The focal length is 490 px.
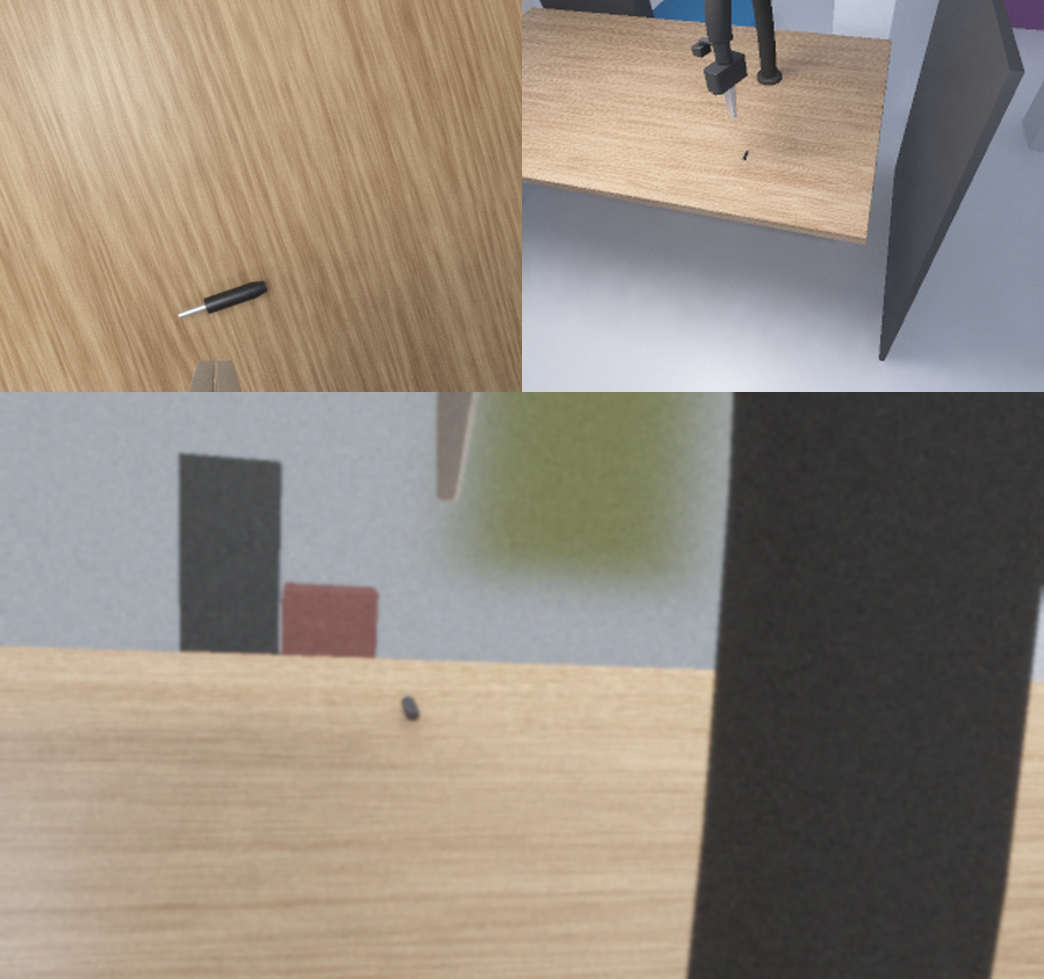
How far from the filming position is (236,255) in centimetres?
30.1

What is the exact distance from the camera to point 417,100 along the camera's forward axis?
29.9cm

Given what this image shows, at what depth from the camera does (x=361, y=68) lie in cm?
29.5

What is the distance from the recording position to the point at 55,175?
0.945 feet

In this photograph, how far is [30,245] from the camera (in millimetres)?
291

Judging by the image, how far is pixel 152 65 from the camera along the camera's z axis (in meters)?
0.286

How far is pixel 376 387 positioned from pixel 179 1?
264 mm

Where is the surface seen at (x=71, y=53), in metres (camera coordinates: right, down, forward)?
(-0.111, -0.084, 0.282)

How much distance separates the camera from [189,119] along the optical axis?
29.1 centimetres

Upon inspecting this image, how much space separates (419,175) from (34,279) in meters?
0.242

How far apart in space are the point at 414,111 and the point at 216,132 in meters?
0.118

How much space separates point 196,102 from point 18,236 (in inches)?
5.30

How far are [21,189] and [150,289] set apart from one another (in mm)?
99

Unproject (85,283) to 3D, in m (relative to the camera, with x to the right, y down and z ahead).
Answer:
(-0.108, 0.053, 0.295)

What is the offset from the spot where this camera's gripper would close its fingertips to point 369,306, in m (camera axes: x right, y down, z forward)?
(0.082, 0.009, 0.148)

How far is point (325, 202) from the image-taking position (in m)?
0.301

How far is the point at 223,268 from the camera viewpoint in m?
0.301

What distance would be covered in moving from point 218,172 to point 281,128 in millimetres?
46

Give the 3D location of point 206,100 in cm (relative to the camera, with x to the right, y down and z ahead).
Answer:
(-3.2, -5.7, 29.0)
